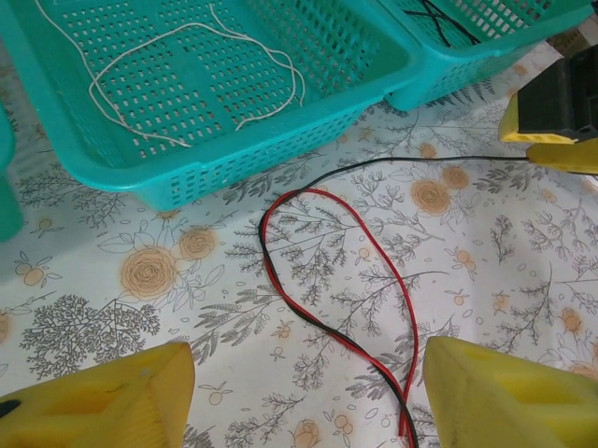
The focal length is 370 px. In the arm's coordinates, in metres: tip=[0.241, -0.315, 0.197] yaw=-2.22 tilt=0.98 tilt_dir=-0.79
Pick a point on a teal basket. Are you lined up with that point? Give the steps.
Teal basket: at (190, 86)
Where the gripper would land if it went straight down: (257, 403)
Offset right in the image ≈ -0.082 m
Offset up in the image ≈ 0.282 m
Image right, in the arm's axes = (cos(yaw), sin(yaw)) = (cos(-2.22), sin(-2.22)) = (-0.605, -0.797)
Image up, in the arm's axes = (-sin(yaw), cos(yaw)) = (0.797, -0.605)
Move = offset right * image right + offset up * image up = -0.082 * (-0.605, -0.797) + 0.282 * (0.797, -0.605) = (0.274, -0.105) m
Goal = tip + move = (0.241, -0.315) + (0.274, -0.105) = (0.515, -0.420) m
Distance to move = sqrt(0.274^2 + (-0.105)^2) = 0.293 m
Lined up (within 0.02 m)? 0.293 >= 0.02, so no
